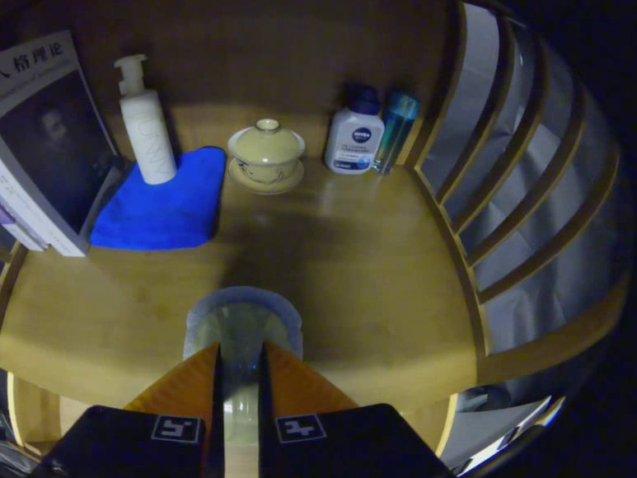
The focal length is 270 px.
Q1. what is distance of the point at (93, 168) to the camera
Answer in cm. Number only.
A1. 20.8

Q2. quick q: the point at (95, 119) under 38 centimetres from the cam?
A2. Yes

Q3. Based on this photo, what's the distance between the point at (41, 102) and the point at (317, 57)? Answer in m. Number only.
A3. 0.267

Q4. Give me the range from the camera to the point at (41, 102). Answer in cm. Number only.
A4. 10.0

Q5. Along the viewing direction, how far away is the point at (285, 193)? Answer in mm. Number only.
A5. 302

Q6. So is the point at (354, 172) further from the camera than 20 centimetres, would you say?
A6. Yes

